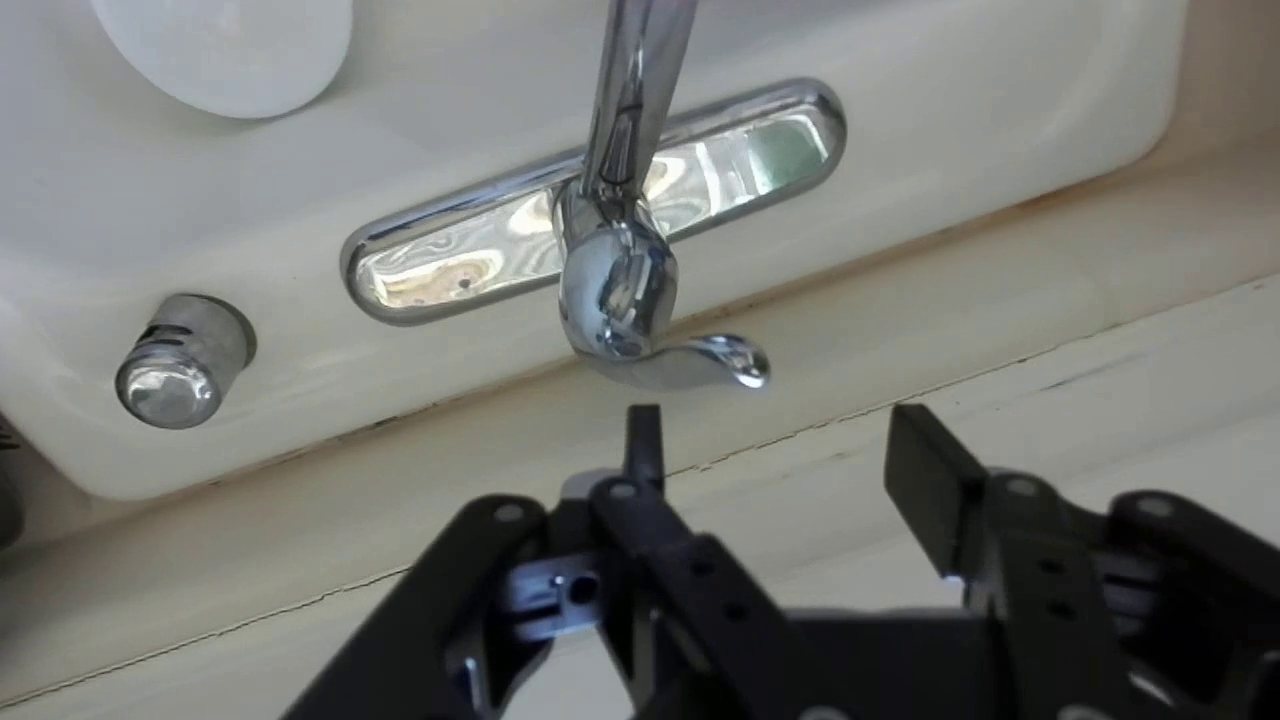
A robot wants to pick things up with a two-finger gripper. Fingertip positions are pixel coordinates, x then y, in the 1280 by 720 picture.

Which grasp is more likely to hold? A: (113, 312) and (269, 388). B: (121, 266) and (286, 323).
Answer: A

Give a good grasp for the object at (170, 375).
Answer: [[120, 318], [256, 392]]

